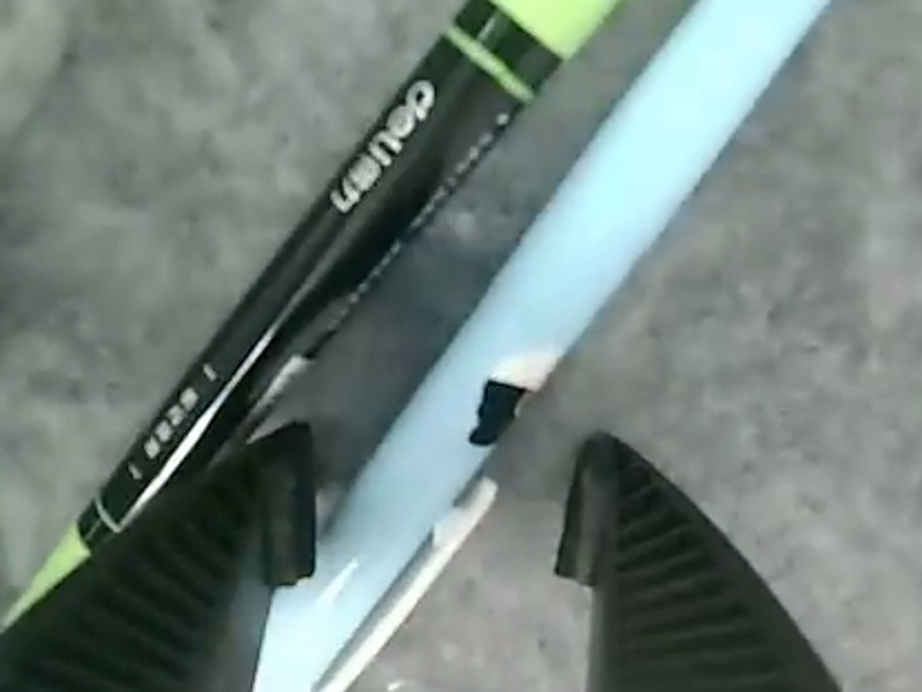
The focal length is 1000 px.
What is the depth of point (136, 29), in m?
0.107
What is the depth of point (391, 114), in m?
0.107
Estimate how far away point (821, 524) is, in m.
0.124
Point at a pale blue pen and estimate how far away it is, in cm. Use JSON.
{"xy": [413, 506], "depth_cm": 11.5}
